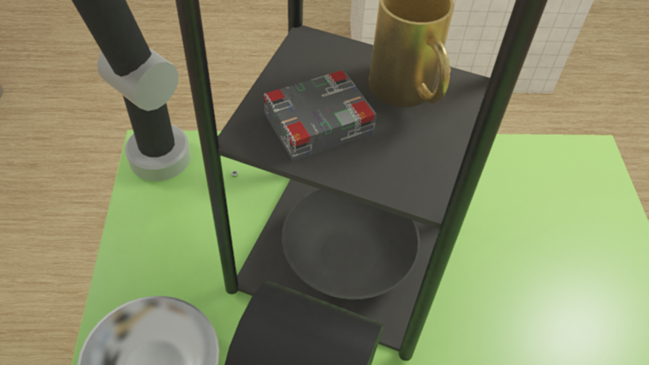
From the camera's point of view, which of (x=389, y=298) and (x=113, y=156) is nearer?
(x=389, y=298)

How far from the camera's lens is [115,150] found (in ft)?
6.505

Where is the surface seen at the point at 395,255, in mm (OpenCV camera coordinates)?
(95, 97, 829)

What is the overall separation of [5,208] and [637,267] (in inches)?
66.17

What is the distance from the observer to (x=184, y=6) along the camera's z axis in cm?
45.8

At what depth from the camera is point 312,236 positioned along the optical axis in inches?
33.40

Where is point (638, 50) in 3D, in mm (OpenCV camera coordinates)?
(1218, -513, 2407)

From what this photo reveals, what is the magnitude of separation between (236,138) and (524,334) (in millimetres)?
454

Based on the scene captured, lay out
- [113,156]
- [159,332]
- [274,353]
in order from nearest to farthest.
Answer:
[274,353], [159,332], [113,156]

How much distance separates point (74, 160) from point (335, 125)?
5.205 feet

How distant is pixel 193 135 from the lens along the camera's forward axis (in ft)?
3.205

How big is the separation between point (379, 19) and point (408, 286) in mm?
376

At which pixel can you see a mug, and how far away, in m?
[411, 51], 0.582 m

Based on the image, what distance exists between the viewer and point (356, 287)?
802mm

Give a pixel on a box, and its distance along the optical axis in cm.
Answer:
(319, 114), 58.7 cm

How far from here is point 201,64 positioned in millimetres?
505

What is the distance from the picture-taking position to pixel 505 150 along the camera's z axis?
98.4 centimetres

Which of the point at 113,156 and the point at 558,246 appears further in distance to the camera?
the point at 113,156

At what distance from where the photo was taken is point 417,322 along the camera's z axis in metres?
0.678
